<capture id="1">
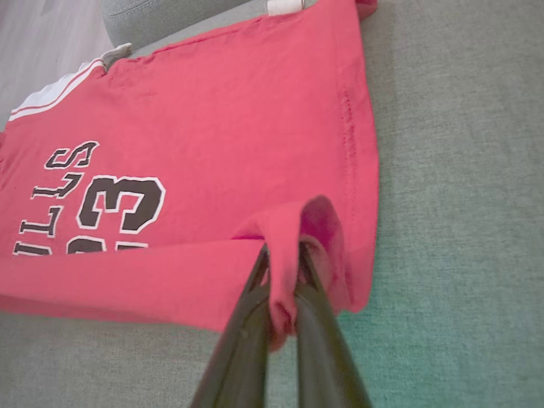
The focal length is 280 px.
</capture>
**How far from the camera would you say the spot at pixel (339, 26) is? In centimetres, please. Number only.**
19.6

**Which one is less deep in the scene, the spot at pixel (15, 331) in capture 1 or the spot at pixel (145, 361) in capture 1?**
spot at pixel (145, 361) in capture 1

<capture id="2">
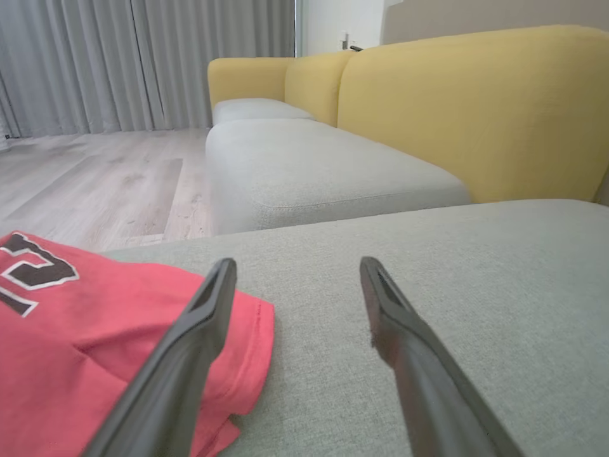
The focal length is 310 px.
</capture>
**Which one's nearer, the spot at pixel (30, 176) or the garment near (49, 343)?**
garment near (49, 343)

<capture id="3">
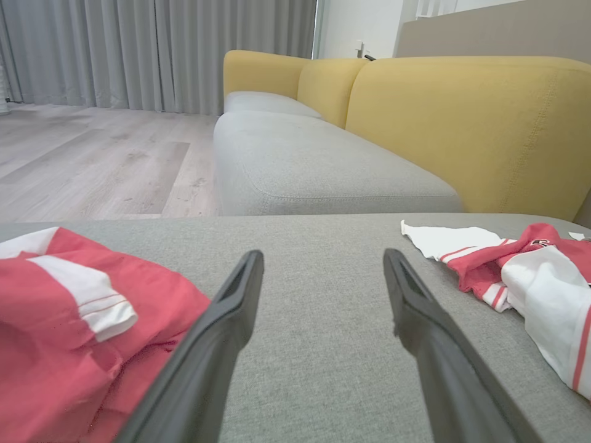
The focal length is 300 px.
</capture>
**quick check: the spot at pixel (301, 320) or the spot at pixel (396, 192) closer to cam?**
spot at pixel (301, 320)

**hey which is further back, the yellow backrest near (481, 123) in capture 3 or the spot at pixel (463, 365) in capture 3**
yellow backrest near (481, 123) in capture 3

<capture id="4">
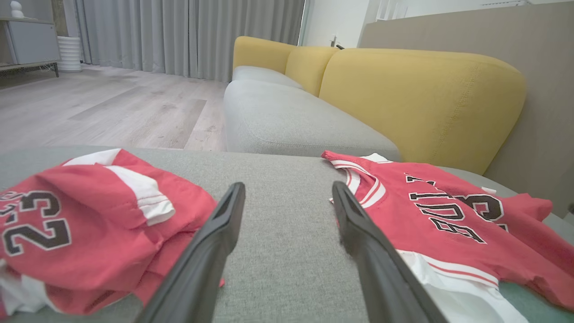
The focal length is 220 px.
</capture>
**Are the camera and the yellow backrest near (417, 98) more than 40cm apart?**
Yes

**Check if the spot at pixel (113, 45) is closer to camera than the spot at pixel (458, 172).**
No

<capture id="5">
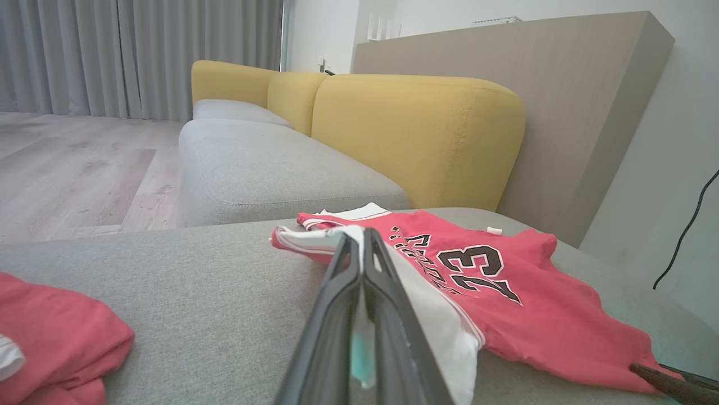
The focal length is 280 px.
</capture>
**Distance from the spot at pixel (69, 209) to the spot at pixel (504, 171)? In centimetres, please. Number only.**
162.4

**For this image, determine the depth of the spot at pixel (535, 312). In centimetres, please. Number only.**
29.7

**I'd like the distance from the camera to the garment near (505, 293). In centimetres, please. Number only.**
31.8

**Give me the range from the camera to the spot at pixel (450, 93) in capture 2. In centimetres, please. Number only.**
87.7

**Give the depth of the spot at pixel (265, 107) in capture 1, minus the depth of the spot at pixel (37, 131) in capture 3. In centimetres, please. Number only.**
-193.3

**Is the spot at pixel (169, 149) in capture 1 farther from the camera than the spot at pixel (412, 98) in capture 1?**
Yes

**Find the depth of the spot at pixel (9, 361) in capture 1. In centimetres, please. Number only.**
22.0

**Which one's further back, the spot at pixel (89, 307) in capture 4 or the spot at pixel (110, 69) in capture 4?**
spot at pixel (110, 69) in capture 4

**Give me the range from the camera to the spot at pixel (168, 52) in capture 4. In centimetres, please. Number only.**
300.8

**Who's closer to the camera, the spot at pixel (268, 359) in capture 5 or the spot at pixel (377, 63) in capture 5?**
spot at pixel (268, 359) in capture 5

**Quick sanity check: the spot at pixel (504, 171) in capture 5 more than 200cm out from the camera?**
No

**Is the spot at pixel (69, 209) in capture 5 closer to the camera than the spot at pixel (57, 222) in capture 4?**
No

